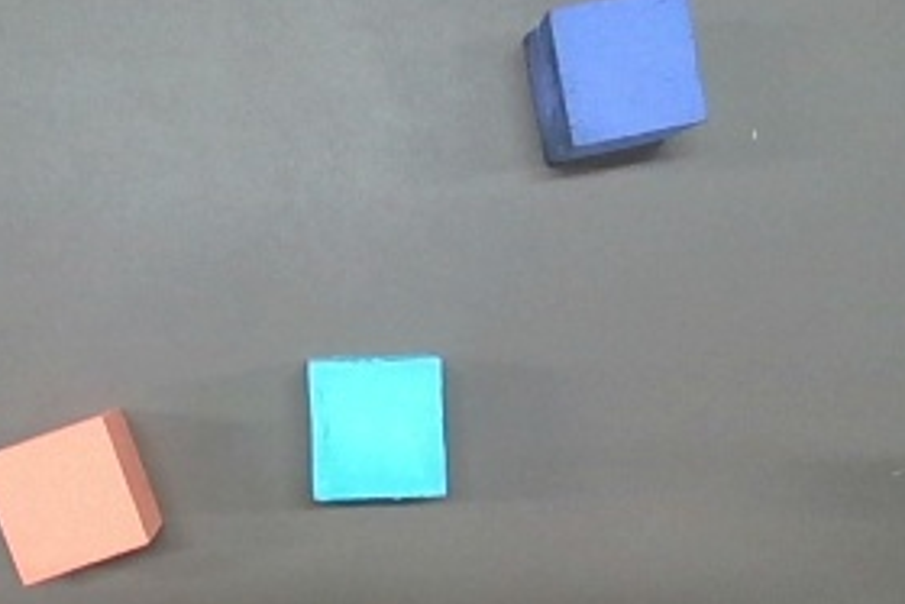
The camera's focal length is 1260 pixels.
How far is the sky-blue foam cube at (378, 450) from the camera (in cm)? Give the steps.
True size ~ 6.1 cm
Edges: (375, 361), (380, 499)
Apparent size = sqrt((380 - 375)**2 + (499 - 361)**2) = 138 px
Depth = focal length * true size / apparent size = 1260 * 6.1 / 138 = 55.7 cm
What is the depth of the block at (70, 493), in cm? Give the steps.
True size ~ 5.9 cm
Edges: (48, 435), (96, 562)
Apparent size = sqrt((96 - 48)**2 + (562 - 435)**2) = 136 px
Depth = focal length * true size / apparent size = 1260 * 5.9 / 136 = 54.7 cm
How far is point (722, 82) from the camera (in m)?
0.58
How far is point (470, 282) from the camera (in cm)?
59.7
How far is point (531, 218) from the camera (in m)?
0.59
